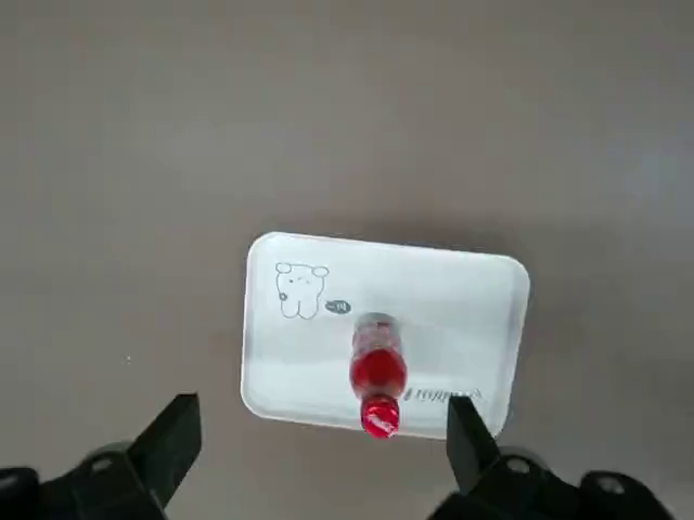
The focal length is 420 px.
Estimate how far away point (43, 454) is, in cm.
52.9
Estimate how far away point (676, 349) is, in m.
0.466
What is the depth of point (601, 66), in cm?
42.0
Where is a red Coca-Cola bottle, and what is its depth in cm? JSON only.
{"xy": [376, 371], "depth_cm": 34.7}
